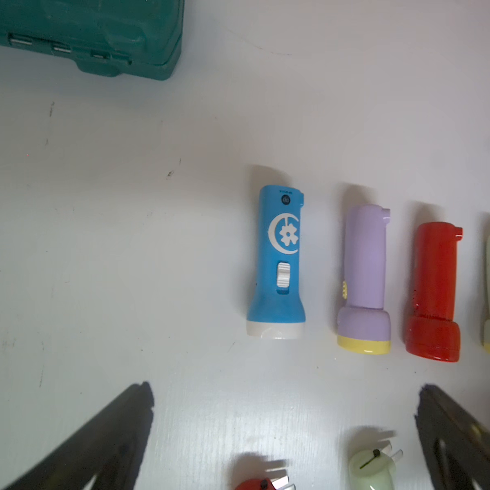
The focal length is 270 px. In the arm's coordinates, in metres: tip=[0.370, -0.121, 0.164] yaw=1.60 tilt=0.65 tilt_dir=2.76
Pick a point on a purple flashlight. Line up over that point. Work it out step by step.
Purple flashlight: pixel (363, 319)
Going straight down, the gripper lands at: (234, 328)
Gap right in the image: about 0.101 m
Gap up in the image: about 0.008 m
Image right, in the arm's axes = (cos(yaw), sin(yaw)) = (cos(1.60), sin(1.60)) = (-0.029, 1.000)
Image up, in the arm's axes = (-sin(yaw), cos(yaw)) = (-1.000, -0.029)
Move = gap right * image right + gap up * image up = 0.101 * (-0.029, 1.000) + 0.008 * (-1.000, -0.029) = (-0.011, 0.101) m
Goal = tip + move = (0.370, -0.121) + (-0.011, 0.101) = (0.359, -0.020) m
Length of the move = sqrt((-0.011)^2 + 0.101^2) = 0.102 m
Lined up before the move (within 0.02 m)? 0.102 >= 0.02, so no
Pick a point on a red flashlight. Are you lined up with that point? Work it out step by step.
Red flashlight: pixel (433, 330)
Going straight down, the gripper lands at: (234, 328)
Gap right in the image: about 0.175 m
Gap up in the image: about -0.005 m
Image right, in the arm's axes = (cos(yaw), sin(yaw)) = (cos(1.60), sin(1.60)) = (-0.029, 1.000)
Image up, in the arm's axes = (-sin(yaw), cos(yaw)) = (-1.000, -0.029)
Move = gap right * image right + gap up * image up = 0.175 * (-0.029, 1.000) + (-0.005) * (-1.000, -0.029) = (0.000, 0.175) m
Goal = tip + move = (0.370, -0.121) + (0.000, 0.175) = (0.370, 0.054) m
Length of the move = sqrt(0.000^2 + 0.175^2) = 0.175 m
Lined up (within 0.02 m)? 0.175 >= 0.02, so no
